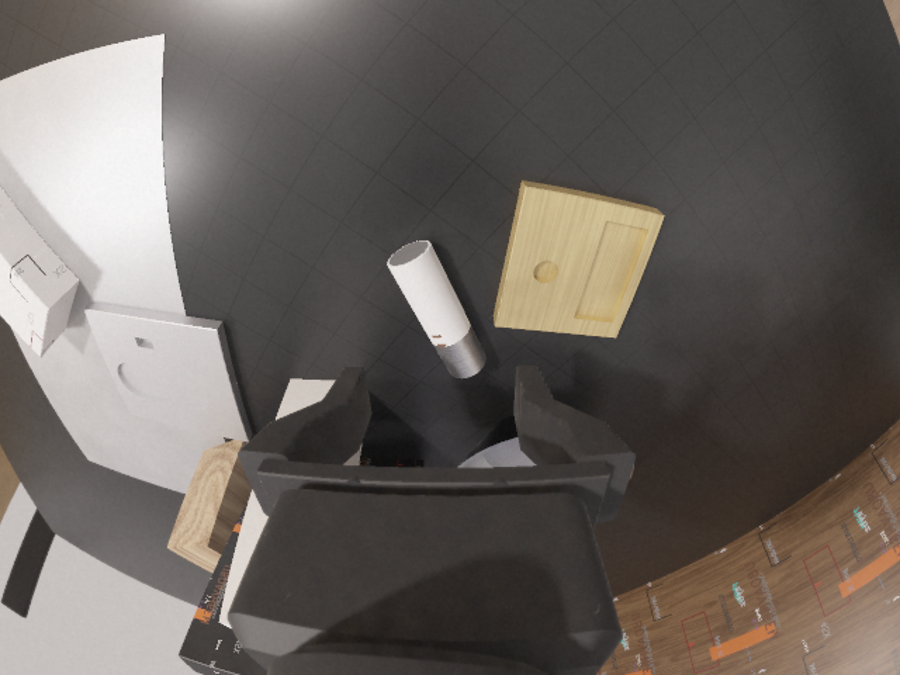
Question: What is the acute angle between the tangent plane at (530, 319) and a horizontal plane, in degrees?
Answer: ~0°.

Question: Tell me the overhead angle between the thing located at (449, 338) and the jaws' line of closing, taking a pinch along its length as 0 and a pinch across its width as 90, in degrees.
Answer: ~69°.

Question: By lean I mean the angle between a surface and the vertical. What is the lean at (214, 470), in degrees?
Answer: ~0°.

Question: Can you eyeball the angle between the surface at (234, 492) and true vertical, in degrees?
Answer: ~0°.

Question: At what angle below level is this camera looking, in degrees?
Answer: ~52°.

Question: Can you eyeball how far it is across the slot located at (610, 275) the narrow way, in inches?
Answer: ~1 inch.

